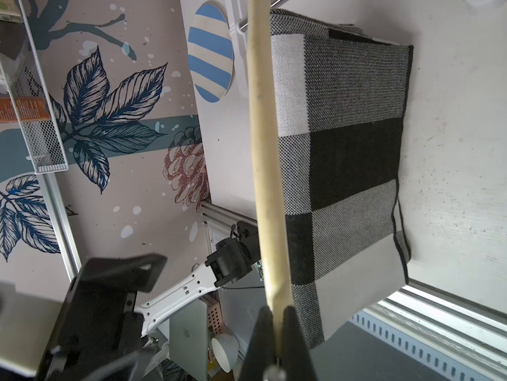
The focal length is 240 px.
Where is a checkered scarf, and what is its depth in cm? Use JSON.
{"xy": [342, 74], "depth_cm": 22.8}
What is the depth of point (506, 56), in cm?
24.8
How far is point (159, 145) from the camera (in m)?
0.709
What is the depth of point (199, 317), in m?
0.857
